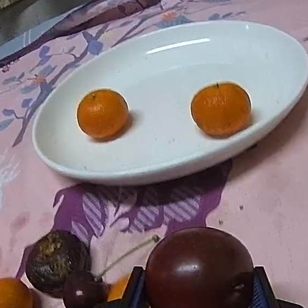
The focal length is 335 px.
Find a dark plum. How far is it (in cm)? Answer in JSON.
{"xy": [200, 281], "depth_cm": 9.9}
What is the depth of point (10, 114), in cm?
40.4
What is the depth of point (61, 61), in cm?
48.6
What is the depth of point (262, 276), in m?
0.106
